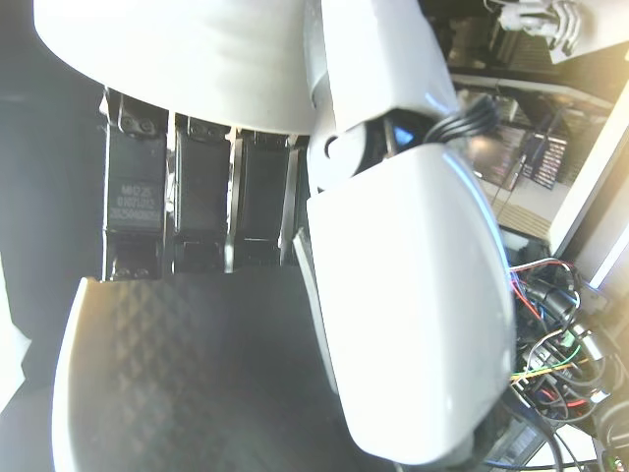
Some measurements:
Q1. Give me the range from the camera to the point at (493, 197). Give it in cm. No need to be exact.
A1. ~289 centimetres

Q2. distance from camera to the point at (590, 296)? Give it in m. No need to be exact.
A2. ~0.38 metres

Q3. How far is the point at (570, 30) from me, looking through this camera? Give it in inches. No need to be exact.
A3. ~35 inches

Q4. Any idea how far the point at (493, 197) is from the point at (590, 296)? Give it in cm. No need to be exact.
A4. ~288 centimetres

